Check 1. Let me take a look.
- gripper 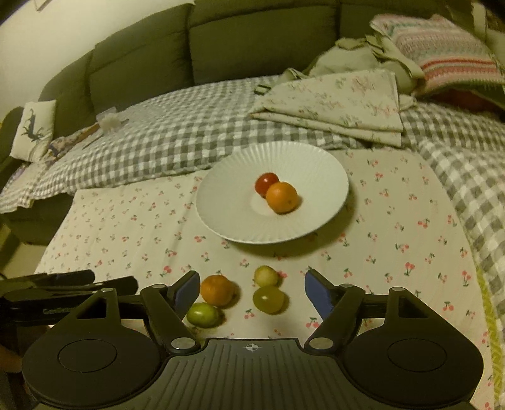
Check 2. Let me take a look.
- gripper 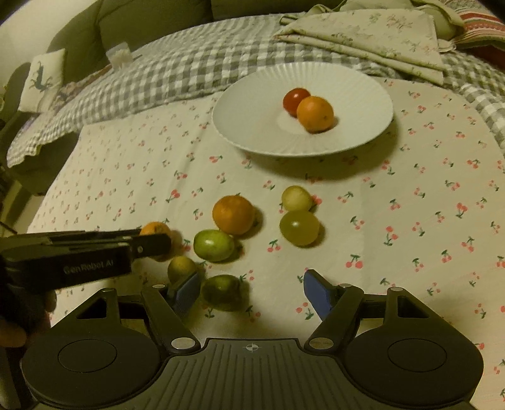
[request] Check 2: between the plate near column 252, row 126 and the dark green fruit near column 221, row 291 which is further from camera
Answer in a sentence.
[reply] Of the plate near column 252, row 126 and the dark green fruit near column 221, row 291, the one sitting further away is the plate.
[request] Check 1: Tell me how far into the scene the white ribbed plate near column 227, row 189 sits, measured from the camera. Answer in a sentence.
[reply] The z-distance from the camera to the white ribbed plate near column 227, row 189 is 0.360 m.
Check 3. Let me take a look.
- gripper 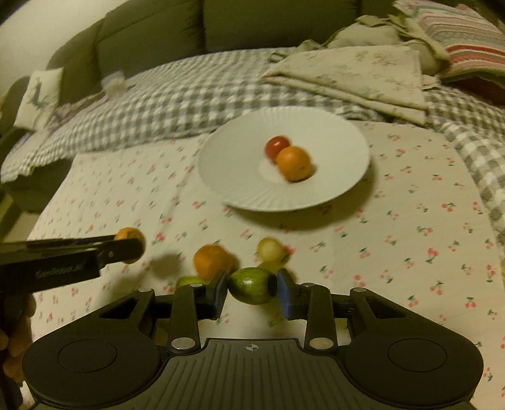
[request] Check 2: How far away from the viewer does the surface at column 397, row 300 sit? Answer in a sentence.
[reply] The camera sees the surface at column 397, row 300 at a depth of 0.073 m.
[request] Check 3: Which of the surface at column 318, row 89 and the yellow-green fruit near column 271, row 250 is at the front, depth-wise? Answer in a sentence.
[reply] Of the surface at column 318, row 89 and the yellow-green fruit near column 271, row 250, nearest the camera position is the yellow-green fruit near column 271, row 250.
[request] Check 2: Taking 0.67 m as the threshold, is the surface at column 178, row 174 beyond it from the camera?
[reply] no
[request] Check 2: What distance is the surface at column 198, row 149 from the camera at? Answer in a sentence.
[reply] The camera is separated from the surface at column 198, row 149 by 0.290 m.
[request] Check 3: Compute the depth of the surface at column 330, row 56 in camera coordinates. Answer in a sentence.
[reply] The surface at column 330, row 56 lies at roughly 0.422 m from the camera.
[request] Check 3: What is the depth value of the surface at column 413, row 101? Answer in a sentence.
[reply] Seen from the camera, the surface at column 413, row 101 lies at a depth of 0.289 m.
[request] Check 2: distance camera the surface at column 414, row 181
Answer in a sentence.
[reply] The estimated depth of the surface at column 414, row 181 from the camera is 0.195 m.
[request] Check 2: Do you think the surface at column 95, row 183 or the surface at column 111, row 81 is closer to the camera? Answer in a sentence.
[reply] Looking at the surface at column 95, row 183 and the surface at column 111, row 81, what sits nearer the lens is the surface at column 95, row 183.
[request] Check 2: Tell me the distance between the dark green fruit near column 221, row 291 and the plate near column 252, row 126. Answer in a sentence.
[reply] distance from the dark green fruit near column 221, row 291 to the plate near column 252, row 126 is roughly 0.192 m
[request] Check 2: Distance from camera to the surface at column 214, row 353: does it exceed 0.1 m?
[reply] no
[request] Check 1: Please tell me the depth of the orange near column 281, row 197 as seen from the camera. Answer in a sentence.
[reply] The orange near column 281, row 197 is at a depth of 0.304 m.
